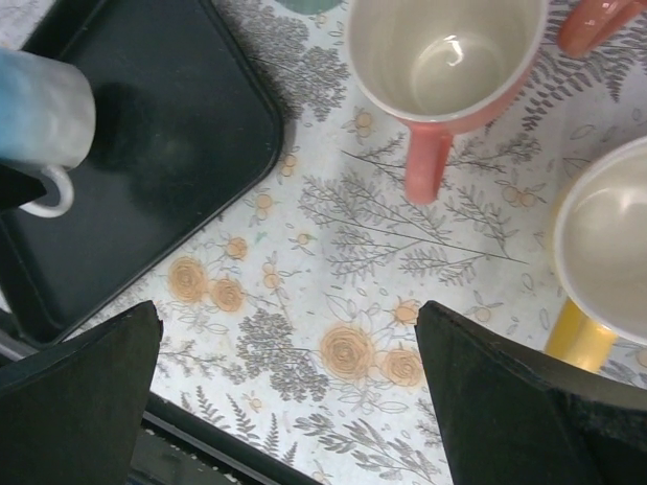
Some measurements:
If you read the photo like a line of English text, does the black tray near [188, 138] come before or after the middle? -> before
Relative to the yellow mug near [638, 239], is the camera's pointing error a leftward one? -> yes
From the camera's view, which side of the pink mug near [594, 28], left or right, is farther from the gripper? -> right
